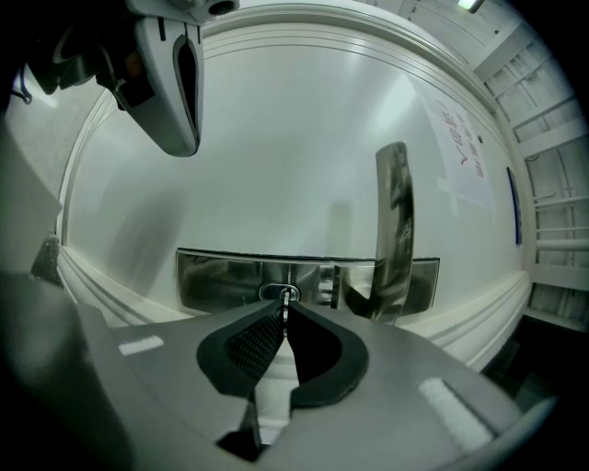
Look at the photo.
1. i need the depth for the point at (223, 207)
Around 5.6 in.
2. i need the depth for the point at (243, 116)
Around 5.8 in.
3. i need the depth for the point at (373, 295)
Around 3.2 in.
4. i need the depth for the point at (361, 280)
Around 4.7 in.
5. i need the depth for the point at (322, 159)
Around 5.6 in.
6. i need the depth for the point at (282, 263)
Around 5.0 in.
